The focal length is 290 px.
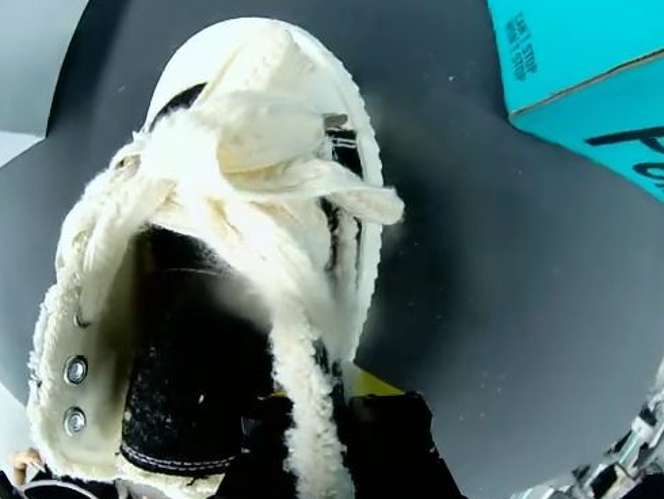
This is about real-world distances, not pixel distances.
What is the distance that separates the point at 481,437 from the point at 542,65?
271 mm

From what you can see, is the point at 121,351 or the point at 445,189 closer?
the point at 121,351

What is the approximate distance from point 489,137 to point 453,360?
0.478 feet

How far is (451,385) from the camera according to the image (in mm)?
172

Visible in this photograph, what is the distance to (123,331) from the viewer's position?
2.97 inches

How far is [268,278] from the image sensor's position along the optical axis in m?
0.07

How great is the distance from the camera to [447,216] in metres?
0.16

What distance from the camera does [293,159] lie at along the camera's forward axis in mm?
82

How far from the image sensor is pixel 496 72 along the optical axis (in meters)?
0.14

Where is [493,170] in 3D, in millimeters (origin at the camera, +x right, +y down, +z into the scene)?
(98, -50, 151)

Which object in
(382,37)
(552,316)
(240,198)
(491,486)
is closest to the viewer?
(240,198)

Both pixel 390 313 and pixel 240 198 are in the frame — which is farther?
pixel 390 313

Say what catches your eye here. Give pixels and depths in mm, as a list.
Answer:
- shoe [260,147]: 76 mm

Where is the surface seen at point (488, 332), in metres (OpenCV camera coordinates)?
(0.105, 0.055, 0.166)

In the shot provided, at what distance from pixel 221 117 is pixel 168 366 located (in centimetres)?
7.8

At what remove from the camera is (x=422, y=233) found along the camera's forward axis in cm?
15.7

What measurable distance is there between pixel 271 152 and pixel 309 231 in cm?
2.5

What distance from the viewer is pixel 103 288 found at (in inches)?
2.66
